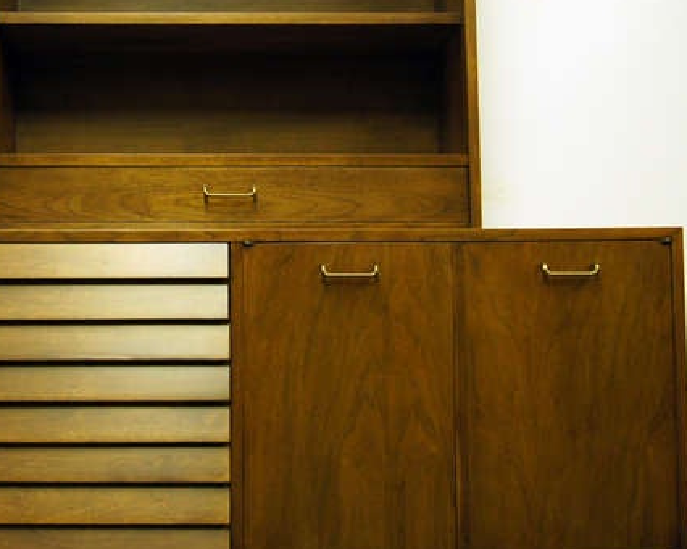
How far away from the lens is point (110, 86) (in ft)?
6.45

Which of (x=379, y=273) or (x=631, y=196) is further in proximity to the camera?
(x=631, y=196)

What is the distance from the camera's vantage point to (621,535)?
1.68 meters

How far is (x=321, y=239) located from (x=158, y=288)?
298 mm

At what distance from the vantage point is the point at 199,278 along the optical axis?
5.17 feet

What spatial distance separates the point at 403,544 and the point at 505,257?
526 mm

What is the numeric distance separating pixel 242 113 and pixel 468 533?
0.98 meters

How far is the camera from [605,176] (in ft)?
7.12

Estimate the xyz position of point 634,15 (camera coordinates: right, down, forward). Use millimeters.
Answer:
(678, -608, 2180)

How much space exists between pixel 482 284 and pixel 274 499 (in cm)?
52

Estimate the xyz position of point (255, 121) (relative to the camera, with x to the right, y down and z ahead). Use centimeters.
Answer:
(-20, -34, 201)

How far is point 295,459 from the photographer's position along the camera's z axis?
62.9 inches

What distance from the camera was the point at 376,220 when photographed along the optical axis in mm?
1804

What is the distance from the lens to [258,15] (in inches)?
69.7

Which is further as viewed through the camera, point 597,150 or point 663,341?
point 597,150

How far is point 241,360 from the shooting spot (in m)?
1.58

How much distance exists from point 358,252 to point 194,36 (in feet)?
2.02

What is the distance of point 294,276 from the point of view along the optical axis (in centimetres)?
160

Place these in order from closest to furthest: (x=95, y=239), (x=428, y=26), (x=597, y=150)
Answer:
(x=95, y=239)
(x=428, y=26)
(x=597, y=150)

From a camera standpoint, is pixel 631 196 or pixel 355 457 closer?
pixel 355 457

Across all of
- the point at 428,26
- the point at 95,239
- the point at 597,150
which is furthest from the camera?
the point at 597,150

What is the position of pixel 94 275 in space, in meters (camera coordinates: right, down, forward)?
(-0.43, 0.00, 1.55)

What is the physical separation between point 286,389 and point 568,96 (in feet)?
3.43
